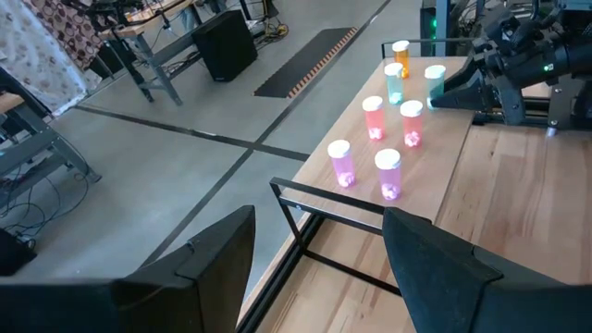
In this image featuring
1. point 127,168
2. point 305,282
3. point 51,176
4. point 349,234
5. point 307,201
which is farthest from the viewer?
point 51,176

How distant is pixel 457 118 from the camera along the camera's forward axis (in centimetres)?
42.5

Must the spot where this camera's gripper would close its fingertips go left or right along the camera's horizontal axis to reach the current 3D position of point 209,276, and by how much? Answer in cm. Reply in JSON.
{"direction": "left", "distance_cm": 2.9}

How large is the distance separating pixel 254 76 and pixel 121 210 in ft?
6.507

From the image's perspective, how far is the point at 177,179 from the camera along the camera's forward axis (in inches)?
91.79

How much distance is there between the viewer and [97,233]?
6.962 ft

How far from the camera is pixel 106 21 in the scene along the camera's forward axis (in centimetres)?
347.4

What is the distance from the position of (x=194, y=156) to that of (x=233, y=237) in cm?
258.4

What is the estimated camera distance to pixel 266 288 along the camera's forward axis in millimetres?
470

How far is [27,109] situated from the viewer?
7.325 ft

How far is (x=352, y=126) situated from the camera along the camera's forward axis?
483 millimetres

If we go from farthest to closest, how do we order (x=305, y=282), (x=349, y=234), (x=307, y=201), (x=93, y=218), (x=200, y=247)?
(x=93, y=218)
(x=349, y=234)
(x=305, y=282)
(x=307, y=201)
(x=200, y=247)

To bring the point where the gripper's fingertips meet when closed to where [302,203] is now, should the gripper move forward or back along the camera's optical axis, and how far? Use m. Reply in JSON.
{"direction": "forward", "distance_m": 0.286}

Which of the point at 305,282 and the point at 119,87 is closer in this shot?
the point at 305,282

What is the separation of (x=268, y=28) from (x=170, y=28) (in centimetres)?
144.5

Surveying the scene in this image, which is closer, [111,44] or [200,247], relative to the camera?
[200,247]

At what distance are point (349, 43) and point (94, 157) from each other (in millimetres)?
2940

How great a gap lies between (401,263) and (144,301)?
2.95 inches

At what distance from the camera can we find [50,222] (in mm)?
2387

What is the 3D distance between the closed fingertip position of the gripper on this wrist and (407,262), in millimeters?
32

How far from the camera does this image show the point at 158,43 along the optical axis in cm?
360.9

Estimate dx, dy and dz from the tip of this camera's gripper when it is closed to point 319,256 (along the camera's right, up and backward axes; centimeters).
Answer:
(2.6, -12.6, -38.8)

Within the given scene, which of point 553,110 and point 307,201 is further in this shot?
point 553,110

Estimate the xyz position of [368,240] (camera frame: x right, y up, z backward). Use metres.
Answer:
(0.117, -0.118, -0.498)

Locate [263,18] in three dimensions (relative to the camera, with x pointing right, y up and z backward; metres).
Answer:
(-0.535, 2.308, -4.589)

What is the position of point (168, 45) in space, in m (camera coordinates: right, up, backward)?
(-1.447, 1.382, -3.338)

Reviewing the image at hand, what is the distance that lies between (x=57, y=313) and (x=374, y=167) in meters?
0.389
